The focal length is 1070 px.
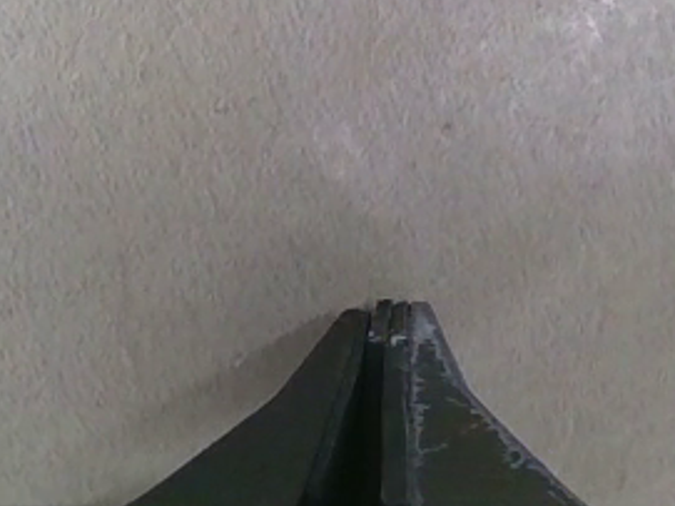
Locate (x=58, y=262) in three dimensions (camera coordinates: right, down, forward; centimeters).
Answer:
(-3.5, 0.1, 14.2)

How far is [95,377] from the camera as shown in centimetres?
14.9

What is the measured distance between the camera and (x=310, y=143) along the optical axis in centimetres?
14.3

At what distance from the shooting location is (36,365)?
0.146 m

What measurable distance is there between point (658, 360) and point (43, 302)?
0.308ft

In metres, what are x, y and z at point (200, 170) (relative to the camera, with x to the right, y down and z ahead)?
(-0.017, -0.011, 0.141)

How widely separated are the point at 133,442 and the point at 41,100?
50 millimetres

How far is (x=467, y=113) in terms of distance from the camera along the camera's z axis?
0.146 meters

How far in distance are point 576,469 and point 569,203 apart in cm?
4.7

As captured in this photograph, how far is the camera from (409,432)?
0.101m

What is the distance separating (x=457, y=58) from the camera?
14.3 centimetres

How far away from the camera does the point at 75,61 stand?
0.434 feet

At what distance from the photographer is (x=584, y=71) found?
0.148 metres

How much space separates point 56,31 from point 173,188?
0.97 inches

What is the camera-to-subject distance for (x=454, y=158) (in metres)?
0.148

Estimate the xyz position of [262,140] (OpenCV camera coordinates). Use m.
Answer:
(-0.009, -0.015, 0.141)

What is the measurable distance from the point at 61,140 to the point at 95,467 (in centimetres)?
4.7
